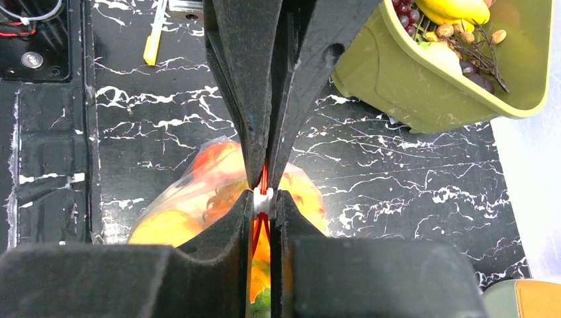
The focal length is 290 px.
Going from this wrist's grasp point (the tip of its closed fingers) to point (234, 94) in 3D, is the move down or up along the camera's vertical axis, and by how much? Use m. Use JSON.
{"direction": "up", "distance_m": 0.045}

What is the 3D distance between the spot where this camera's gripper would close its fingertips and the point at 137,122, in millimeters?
279

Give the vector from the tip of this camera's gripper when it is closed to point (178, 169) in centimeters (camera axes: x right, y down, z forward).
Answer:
(-12.2, -0.7, 21.5)

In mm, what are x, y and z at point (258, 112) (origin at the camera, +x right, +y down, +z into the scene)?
(-9, -20, 114)

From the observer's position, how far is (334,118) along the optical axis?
1.502 feet

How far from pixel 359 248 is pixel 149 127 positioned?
376 mm

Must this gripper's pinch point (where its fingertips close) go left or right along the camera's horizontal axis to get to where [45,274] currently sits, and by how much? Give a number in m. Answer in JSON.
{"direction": "left", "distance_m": 0.018}

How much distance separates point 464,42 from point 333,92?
247mm

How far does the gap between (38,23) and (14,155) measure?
159mm

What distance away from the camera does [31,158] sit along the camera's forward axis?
0.315m

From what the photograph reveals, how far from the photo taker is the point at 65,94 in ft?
1.109

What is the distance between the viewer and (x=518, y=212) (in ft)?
1.846

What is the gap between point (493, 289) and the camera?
42.2 centimetres

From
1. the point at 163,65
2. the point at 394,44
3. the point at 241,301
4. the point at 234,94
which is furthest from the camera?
the point at 163,65

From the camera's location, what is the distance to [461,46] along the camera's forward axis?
0.486 metres

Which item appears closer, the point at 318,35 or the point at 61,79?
the point at 318,35

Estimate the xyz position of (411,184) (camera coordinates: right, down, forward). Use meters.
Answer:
(0.221, 0.038, 0.486)

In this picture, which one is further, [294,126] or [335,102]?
[335,102]

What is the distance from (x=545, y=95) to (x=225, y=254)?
484mm

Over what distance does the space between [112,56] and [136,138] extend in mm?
111

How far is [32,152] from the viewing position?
12.45 inches

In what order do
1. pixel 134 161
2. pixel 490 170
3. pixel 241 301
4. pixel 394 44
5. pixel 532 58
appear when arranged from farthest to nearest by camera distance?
pixel 490 170, pixel 532 58, pixel 134 161, pixel 394 44, pixel 241 301

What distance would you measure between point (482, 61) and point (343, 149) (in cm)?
26.9

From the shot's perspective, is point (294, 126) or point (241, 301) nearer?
point (241, 301)

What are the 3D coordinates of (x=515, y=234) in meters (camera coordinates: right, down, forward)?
(0.456, 0.140, 0.550)

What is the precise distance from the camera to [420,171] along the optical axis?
49.8 cm

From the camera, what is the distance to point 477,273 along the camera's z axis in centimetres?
50.0
